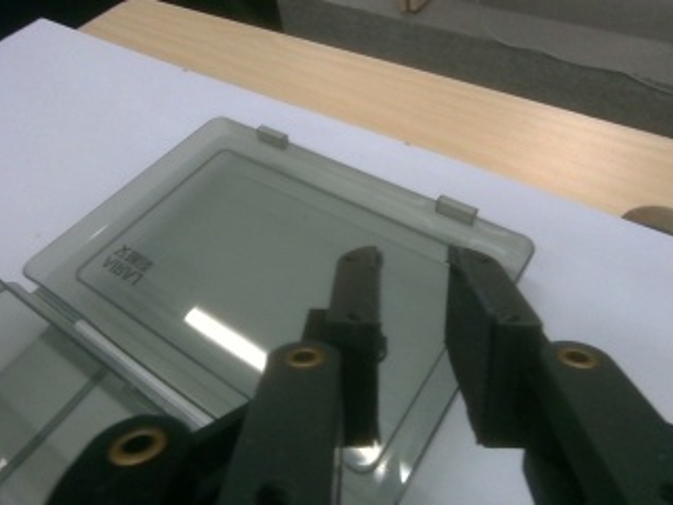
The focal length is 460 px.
Given the surface at (7, 333) and the surface at (49, 459), the farther one from the lens is the surface at (7, 333).
Taking depth into account, the surface at (7, 333) and the surface at (606, 196) are 33.5 cm apart.
Out of the surface at (606, 196) and the surface at (661, 249), closest to the camera is the surface at (661, 249).
Along the camera's viewing axis, the surface at (411, 36) is 149.3 cm out.
